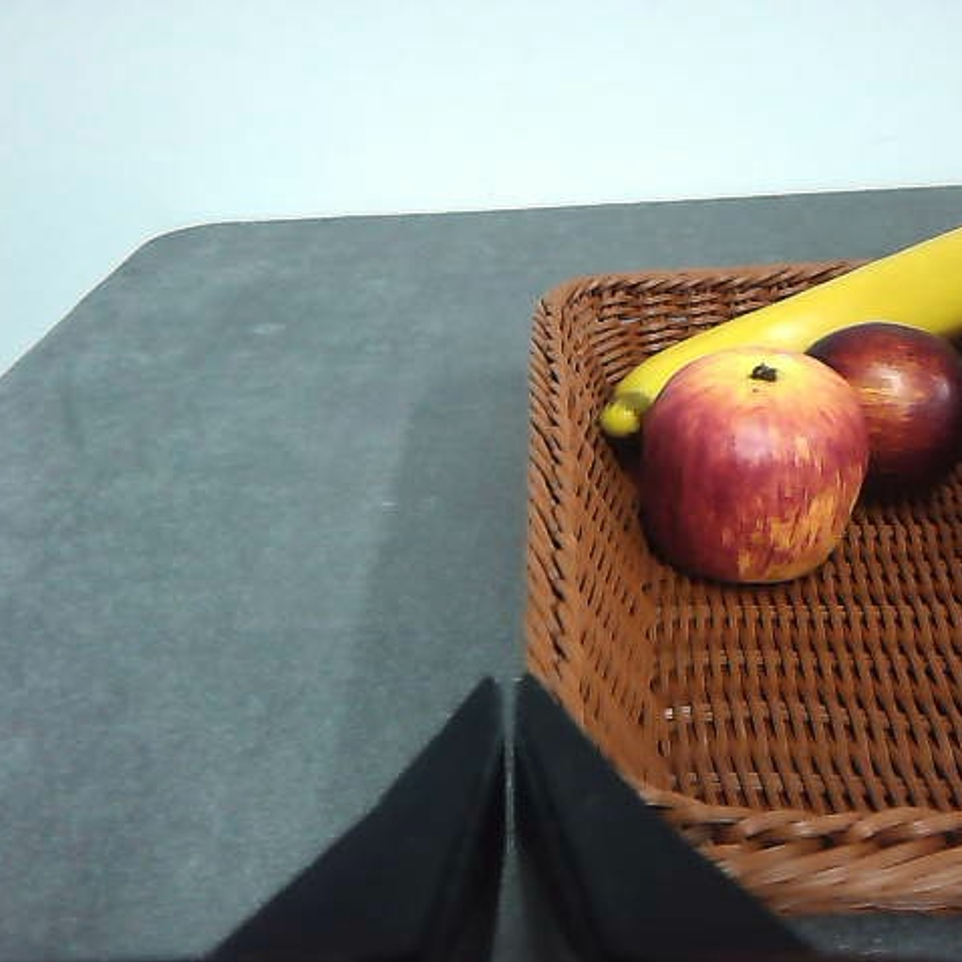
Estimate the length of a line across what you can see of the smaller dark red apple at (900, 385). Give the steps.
True size ~ 5.8 cm
Edge pixels: (873, 322), (940, 477)
Size in the image = sqrt((940 - 873)**2 + (477 - 322)**2) = 169 px
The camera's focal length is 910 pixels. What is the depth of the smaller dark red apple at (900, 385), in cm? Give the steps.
Depth = focal length * true size / size in the image = 910 * 5.8 / 169 = 31.2 cm
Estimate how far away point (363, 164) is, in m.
0.685
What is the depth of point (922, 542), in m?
0.320
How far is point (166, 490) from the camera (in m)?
0.389
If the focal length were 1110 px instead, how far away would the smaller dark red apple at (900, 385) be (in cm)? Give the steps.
Depth = focal length * true size / size in the image = 1110 * 5.8 / 169 = 38.1 cm
